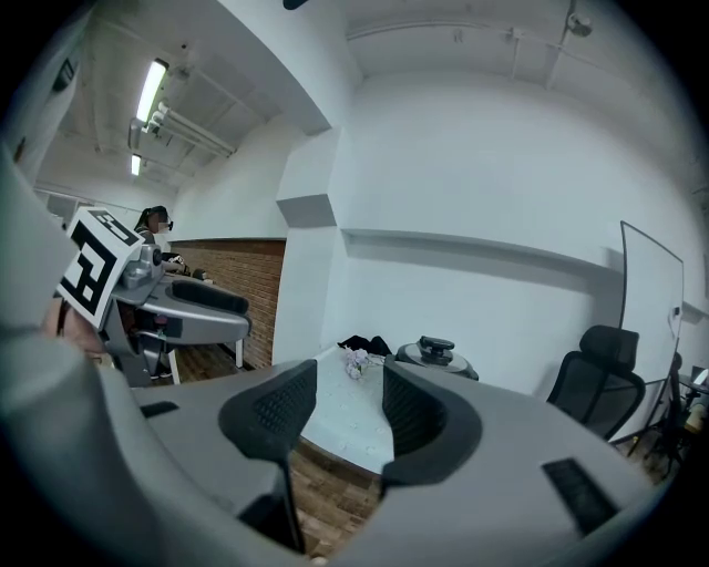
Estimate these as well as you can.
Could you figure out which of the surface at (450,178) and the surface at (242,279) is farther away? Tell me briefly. the surface at (242,279)
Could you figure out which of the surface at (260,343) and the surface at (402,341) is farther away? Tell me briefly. the surface at (260,343)
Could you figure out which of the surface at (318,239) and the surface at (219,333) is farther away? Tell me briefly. the surface at (318,239)
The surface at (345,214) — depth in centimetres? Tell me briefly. Estimated at 91 cm.
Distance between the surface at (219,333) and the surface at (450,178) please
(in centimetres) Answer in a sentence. My estimate is 102 cm.
